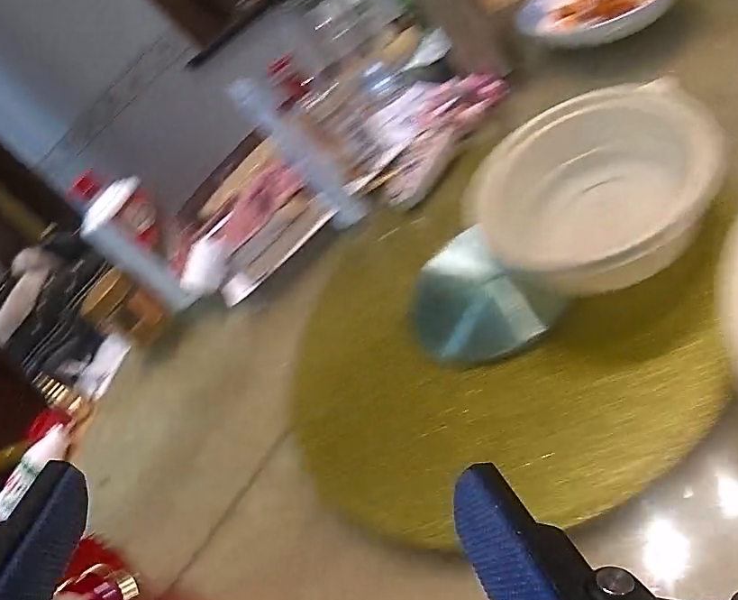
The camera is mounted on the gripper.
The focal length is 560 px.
Query: Which one is closer to the lens, the spot at 109,51 or the spot at 265,378, in this image?
Result: The spot at 265,378.
Query: Is the camera closer to the spot at 174,338 than to the spot at 624,10? True or false?
Result: False.
Query: dist the spot at 289,41 to the spot at 174,338? Write numbers in words.
Result: One hundred twenty-five centimetres.
Query: Checking: how far is the spot at 265,378 from the spot at 109,51? Write numbers in words.
Result: One hundred fifty-nine centimetres.
Query: Tell me how far into the scene the spot at 289,41 sits, measured from the camera. Write numbers in words.
Result: One hundred fifty-five centimetres.
Query: What distance separates the spot at 400,93 from the camera? Write numbers in words.
Result: Sixty-three centimetres.
